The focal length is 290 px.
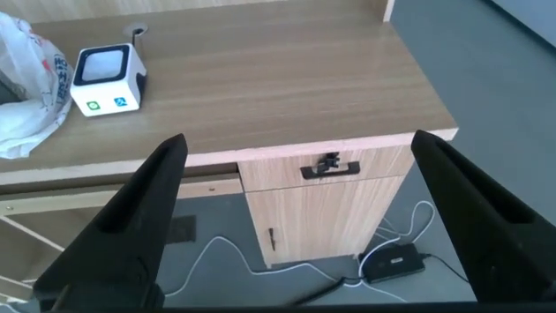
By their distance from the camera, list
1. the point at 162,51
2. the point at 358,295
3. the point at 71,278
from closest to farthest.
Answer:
1. the point at 71,278
2. the point at 162,51
3. the point at 358,295

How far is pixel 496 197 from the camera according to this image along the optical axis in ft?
0.275

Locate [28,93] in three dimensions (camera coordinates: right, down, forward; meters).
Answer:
(-0.418, -0.107, 0.477)

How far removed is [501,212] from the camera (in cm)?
8.1

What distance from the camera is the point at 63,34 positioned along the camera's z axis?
666 millimetres

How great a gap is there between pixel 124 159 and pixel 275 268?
79.2cm

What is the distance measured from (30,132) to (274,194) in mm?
413

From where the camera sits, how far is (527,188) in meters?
1.270

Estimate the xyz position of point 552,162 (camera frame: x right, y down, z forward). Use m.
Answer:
(1.285, 0.029, 1.351)

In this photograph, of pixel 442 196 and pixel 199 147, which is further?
pixel 199 147

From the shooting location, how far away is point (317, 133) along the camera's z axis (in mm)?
460

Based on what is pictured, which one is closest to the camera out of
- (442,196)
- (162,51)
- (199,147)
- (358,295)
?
(442,196)

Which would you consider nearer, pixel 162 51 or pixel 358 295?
pixel 162 51

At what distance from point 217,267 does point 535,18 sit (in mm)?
2379

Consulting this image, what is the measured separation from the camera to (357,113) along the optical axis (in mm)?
483

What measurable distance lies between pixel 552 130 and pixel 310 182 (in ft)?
5.349

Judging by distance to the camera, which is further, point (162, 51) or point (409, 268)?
point (409, 268)

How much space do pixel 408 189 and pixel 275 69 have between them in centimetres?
98.3

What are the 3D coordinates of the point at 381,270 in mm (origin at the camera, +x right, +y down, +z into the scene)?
(381, 420, 1064)

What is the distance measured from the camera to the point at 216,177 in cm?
52.0

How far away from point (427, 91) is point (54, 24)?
86.2 centimetres

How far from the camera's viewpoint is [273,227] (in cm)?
72.5

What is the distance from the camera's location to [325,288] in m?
1.038
